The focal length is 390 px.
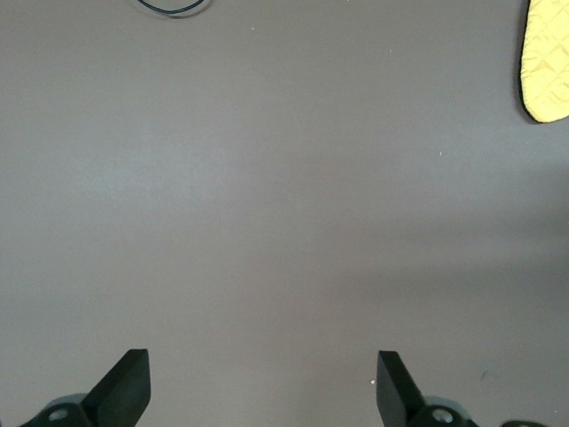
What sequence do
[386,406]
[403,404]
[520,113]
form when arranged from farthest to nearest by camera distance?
1. [520,113]
2. [386,406]
3. [403,404]

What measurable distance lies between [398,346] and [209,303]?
0.32 m

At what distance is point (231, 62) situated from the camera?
0.62m

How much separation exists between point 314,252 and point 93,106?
0.43 metres

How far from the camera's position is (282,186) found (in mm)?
624

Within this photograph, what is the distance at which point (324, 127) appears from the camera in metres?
0.62

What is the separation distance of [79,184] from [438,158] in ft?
1.91

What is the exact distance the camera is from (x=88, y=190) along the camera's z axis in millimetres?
631

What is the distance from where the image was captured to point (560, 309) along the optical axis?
62.9 centimetres

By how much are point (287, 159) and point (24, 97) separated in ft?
1.43

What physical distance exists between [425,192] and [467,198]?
0.228 ft

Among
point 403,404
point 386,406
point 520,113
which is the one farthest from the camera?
point 520,113

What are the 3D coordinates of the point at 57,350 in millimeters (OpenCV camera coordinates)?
(-384, 232, 643)

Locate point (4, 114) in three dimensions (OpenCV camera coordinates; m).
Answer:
(-0.451, -0.160, 0.628)

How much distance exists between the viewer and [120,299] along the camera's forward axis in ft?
2.09

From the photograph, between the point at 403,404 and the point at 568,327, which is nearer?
the point at 403,404

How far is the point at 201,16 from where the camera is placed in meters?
0.62

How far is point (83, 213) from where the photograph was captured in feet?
2.08

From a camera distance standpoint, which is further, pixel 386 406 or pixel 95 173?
pixel 95 173

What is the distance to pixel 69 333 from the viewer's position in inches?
25.26

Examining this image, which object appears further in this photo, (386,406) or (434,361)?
(434,361)

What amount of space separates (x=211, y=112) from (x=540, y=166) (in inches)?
21.14

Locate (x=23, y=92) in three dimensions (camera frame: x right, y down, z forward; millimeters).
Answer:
(-419, -194, 626)
